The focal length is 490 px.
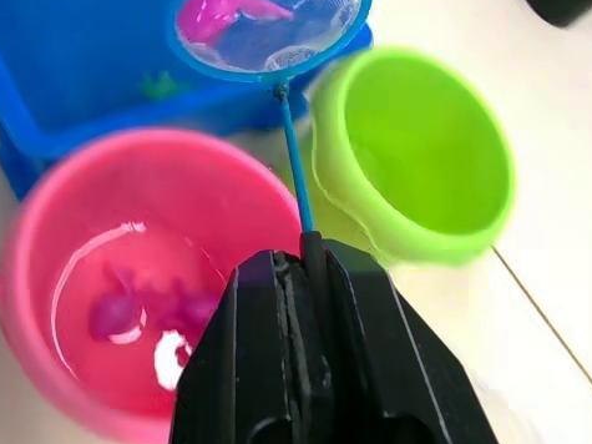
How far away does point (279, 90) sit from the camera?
18.3cm

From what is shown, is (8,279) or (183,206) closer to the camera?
(8,279)

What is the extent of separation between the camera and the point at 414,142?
0.29 metres

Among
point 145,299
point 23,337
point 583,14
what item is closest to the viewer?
point 23,337

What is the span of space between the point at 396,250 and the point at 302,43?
9.9cm

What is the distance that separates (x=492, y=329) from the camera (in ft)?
1.07

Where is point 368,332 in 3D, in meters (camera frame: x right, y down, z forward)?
(0.009, 0.014, 0.064)

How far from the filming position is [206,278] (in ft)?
0.78

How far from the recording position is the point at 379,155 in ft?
1.00

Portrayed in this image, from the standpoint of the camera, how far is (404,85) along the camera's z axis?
268 mm

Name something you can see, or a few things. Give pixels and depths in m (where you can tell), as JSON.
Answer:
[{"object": "net", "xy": [269, 8]}, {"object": "magenta-pink fish", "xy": [219, 5], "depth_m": 0.191}]

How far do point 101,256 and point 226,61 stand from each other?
10.6 cm

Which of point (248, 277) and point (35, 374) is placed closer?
point (248, 277)

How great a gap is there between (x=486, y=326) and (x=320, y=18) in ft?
0.77

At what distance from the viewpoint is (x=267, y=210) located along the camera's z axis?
0.21m

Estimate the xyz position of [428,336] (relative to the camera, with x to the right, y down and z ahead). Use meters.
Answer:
(0.018, 0.015, 0.067)

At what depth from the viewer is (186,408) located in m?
0.06

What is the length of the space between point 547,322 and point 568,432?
0.236 feet
